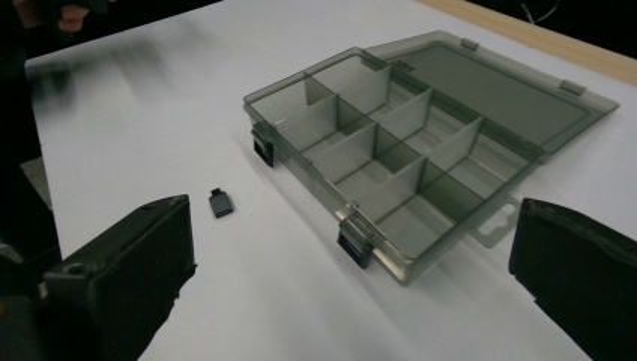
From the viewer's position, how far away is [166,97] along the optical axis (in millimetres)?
363

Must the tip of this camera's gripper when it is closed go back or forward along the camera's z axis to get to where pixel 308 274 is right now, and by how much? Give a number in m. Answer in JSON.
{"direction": "forward", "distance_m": 0.103}

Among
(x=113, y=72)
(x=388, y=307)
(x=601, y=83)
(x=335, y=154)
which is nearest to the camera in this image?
(x=388, y=307)

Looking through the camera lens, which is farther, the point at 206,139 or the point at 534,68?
the point at 534,68

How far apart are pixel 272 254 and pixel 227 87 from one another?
21.9cm

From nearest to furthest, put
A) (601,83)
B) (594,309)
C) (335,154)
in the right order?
1. (594,309)
2. (335,154)
3. (601,83)

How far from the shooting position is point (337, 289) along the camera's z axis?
0.681 ft

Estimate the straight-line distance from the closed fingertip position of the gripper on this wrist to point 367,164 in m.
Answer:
0.164

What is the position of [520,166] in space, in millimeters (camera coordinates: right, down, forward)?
(149, -11, 237)

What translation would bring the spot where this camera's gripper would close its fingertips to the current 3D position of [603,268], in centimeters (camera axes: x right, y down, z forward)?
(4.5, 0.8, -5.1)

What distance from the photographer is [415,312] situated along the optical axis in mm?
195

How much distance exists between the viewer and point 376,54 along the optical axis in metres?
0.333

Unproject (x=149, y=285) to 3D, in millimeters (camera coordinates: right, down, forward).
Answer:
(-36, 22, 70)

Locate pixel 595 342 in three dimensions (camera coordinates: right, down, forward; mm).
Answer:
(55, 31, 64)

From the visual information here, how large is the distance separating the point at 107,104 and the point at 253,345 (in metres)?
0.321

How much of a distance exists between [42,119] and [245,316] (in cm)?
33.9

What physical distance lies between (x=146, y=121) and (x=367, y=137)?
235 mm

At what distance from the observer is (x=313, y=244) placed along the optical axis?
23.0 centimetres

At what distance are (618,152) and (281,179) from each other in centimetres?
27.3

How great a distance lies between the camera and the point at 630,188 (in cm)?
23.8

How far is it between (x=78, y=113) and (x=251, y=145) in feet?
0.706

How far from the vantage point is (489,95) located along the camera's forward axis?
1.038ft

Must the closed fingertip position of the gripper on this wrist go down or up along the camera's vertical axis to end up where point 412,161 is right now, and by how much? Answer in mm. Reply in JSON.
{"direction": "up", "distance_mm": 22}

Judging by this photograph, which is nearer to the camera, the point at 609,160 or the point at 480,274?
the point at 480,274

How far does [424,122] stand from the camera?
291 mm

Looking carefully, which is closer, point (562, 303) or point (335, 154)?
point (562, 303)

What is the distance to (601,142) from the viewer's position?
0.270 meters
